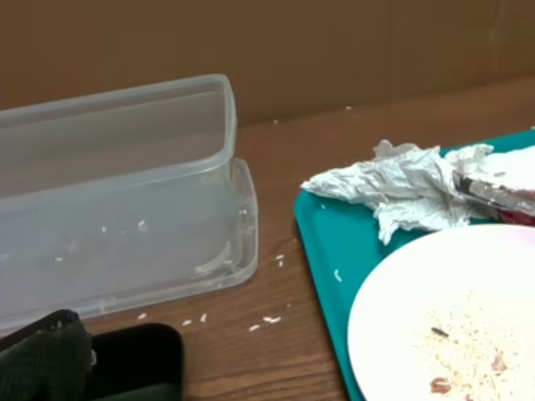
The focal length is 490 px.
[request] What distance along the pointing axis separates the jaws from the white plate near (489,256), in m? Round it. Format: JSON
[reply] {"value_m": 0.20}
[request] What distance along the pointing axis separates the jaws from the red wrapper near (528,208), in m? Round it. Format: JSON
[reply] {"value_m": 0.22}
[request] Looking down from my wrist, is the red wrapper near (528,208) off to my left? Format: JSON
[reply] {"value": false}
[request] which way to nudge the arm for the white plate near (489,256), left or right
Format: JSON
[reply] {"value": "right"}
